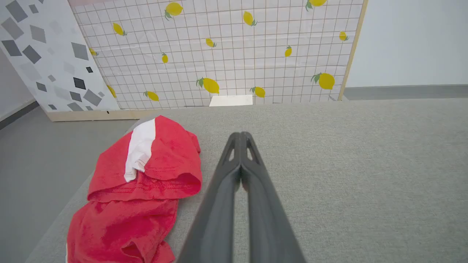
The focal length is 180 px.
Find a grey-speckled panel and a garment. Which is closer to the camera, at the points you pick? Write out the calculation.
Grey-speckled panel: at (40, 54), depth ≈ 91.7 cm
Garment: at (142, 182), depth ≈ 22.6 cm
Compare the depths: 22.6 < 91.7
Closer to the camera: garment
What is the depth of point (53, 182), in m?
0.817
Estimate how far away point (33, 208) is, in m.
0.710
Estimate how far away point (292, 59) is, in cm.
86.6
